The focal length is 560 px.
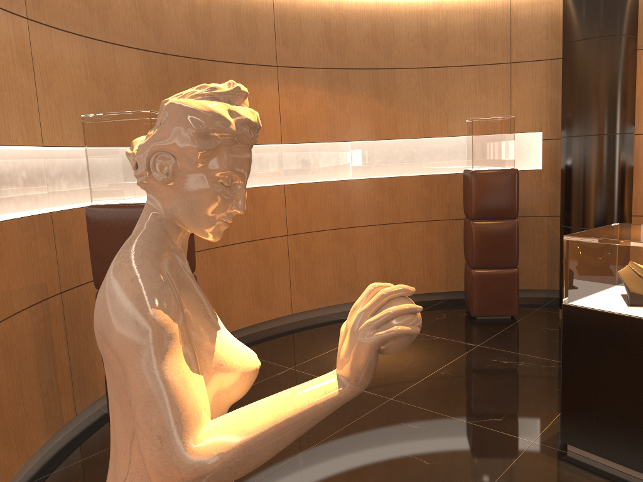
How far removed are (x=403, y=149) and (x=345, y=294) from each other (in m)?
1.71

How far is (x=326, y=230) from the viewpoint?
5.92m

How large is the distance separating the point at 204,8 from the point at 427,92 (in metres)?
2.52

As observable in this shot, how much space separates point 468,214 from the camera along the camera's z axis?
18.2 feet

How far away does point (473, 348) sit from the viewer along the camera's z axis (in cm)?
482

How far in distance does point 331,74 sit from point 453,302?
2.84 m

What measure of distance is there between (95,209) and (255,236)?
7.90ft

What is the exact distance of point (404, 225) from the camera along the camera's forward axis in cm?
621

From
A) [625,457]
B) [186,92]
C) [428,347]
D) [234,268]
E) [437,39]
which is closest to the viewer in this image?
[186,92]

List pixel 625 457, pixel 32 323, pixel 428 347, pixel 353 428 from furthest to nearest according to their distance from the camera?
pixel 428 347, pixel 353 428, pixel 32 323, pixel 625 457

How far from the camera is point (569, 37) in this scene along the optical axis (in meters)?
5.00

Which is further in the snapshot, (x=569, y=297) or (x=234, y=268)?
(x=234, y=268)

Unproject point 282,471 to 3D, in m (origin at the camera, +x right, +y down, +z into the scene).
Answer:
(-0.22, 1.27, 3.07)

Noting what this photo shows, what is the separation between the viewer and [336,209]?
19.5ft

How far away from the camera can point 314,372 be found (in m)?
4.46

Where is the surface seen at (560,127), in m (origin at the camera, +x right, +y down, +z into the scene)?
(2.55, -1.21, 5.95)

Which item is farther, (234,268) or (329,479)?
(234,268)

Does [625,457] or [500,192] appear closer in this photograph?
[625,457]

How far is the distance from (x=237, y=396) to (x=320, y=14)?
5.34 metres

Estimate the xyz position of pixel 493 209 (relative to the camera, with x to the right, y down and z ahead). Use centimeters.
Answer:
(167, -31, 540)

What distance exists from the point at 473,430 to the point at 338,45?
13.1ft

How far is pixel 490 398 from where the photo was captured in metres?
3.83

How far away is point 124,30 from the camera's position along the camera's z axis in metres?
4.17
